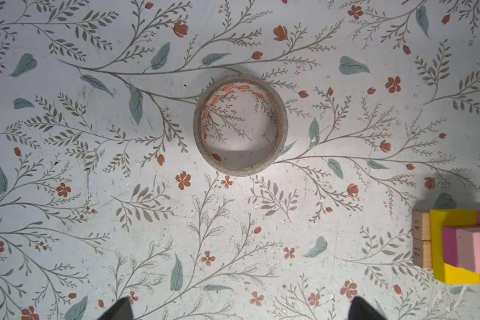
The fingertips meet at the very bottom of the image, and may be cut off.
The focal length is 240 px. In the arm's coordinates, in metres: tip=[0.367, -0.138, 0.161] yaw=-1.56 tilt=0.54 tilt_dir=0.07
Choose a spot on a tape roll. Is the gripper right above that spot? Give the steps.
Tape roll: at (241, 126)
Spot straight below the gripper: (242, 241)
Error right in the picture ≈ -0.001 m
Error up in the picture ≈ 0.111 m
Picture right, in the arm's axes = (cos(yaw), sin(yaw)) = (cos(-1.56), sin(-1.56)) = (0.011, -1.000)
Picture up, in the arm's axes = (-sin(yaw), cos(yaw)) = (1.000, 0.011)
Move = error right * picture right + error up * picture up = -0.001 * (0.011, -1.000) + 0.111 * (1.000, 0.011) = (0.111, 0.002) m
Goal = tip + move = (0.367, -0.138) + (0.111, 0.002) = (0.478, -0.136) m
Distance to move = sqrt(0.111^2 + 0.002^2) = 0.111 m
Lined up (within 0.02 m)? 0.111 >= 0.02, so no
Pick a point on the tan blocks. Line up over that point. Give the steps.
Tan blocks: at (421, 237)
Spot straight below the gripper: (242, 241)
Error right in the picture ≈ 0.170 m
Error up in the picture ≈ 0.006 m
Picture right, in the arm's axes = (cos(yaw), sin(yaw)) = (cos(-1.56), sin(-1.56)) = (0.011, -1.000)
Picture up, in the arm's axes = (-sin(yaw), cos(yaw)) = (1.000, 0.011)
Move = error right * picture right + error up * picture up = 0.170 * (0.011, -1.000) + 0.006 * (1.000, 0.011) = (0.008, -0.170) m
Goal = tip + move = (0.367, -0.138) + (0.008, -0.170) = (0.375, -0.308) m
Distance to move = sqrt(0.008^2 + (-0.170)^2) = 0.170 m
Lined up before the move (within 0.02 m)? 0.170 >= 0.02, so no
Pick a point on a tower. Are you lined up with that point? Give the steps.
Tower: at (470, 246)
Spot straight below the gripper: (242, 241)
Error right in the picture ≈ 0.175 m
Error up in the picture ≈ 0.006 m (as if seen from straight overhead; perspective puts the point's pixel below the landing spot)
Picture right, in the arm's axes = (cos(yaw), sin(yaw)) = (cos(-1.56), sin(-1.56)) = (0.011, -1.000)
Picture up, in the arm's axes = (-sin(yaw), cos(yaw)) = (1.000, 0.011)
Move = error right * picture right + error up * picture up = 0.175 * (0.011, -1.000) + 0.006 * (1.000, 0.011) = (0.008, -0.175) m
Goal = tip + move = (0.367, -0.138) + (0.008, -0.175) = (0.375, -0.313) m
Distance to move = sqrt(0.008^2 + (-0.175)^2) = 0.175 m
Lined up (within 0.02 m)? 0.175 >= 0.02, so no
